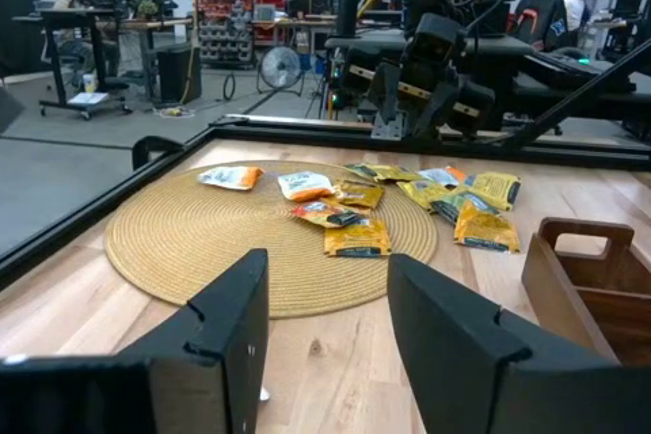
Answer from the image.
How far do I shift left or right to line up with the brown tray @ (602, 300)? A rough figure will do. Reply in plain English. It's 21 centimeters to the right.
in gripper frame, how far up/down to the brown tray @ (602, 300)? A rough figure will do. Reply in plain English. It's 12 centimeters down.
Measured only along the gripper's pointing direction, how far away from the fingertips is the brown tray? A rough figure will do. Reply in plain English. The brown tray: 17 centimeters.
